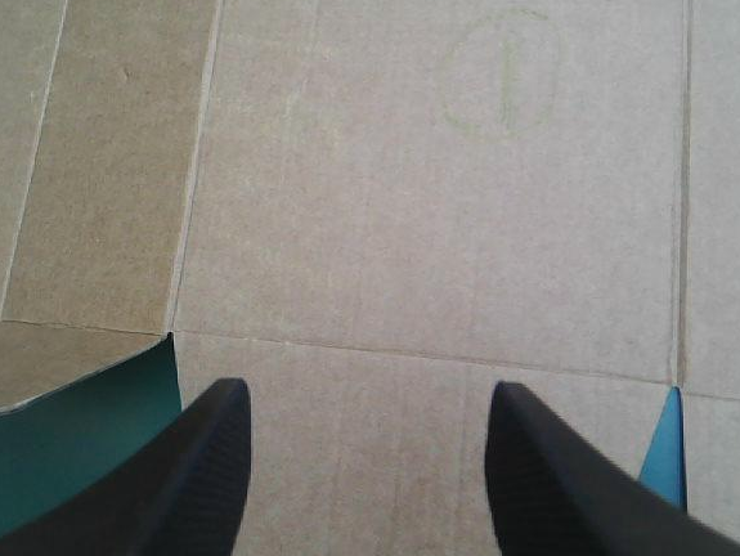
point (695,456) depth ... 21 cm
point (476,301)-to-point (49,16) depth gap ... 7 cm
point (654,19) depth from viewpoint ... 24 cm
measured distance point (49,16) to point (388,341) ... 23 cm
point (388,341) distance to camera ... 24 cm
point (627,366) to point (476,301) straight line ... 5 cm
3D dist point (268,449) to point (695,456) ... 15 cm
